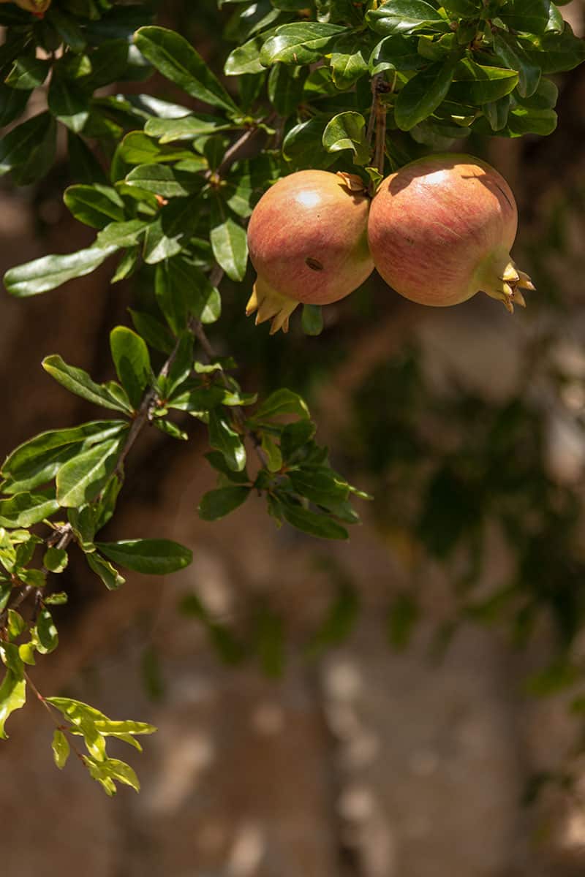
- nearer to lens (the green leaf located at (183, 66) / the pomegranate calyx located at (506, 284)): the pomegranate calyx
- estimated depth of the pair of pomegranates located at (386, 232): 72 cm
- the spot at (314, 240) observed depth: 73 cm
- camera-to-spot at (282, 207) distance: 74 cm
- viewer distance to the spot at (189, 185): 88 cm
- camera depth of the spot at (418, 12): 74 cm
